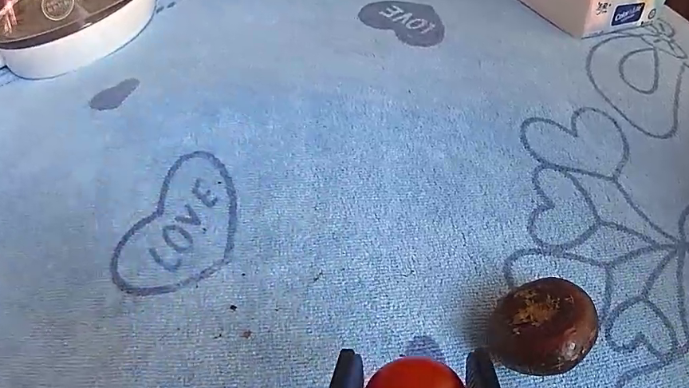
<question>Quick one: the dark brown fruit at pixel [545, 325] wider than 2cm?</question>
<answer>Yep.</answer>
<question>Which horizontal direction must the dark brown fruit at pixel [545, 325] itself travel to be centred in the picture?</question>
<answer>Left.</answer>
